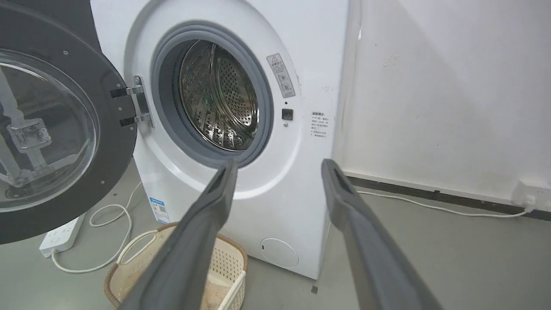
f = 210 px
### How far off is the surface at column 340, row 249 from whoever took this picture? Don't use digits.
Twenty-seven inches.

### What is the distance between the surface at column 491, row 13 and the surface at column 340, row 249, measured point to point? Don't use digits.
Thirty-four inches.

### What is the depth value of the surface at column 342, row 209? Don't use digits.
Three inches.

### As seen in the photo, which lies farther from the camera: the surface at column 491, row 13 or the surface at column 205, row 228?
The surface at column 491, row 13.

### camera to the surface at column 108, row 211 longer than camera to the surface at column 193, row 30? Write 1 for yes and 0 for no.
1

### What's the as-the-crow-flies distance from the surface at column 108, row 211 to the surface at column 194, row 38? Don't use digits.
Thirty-three inches.

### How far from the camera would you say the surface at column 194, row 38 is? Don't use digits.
Seventeen inches.

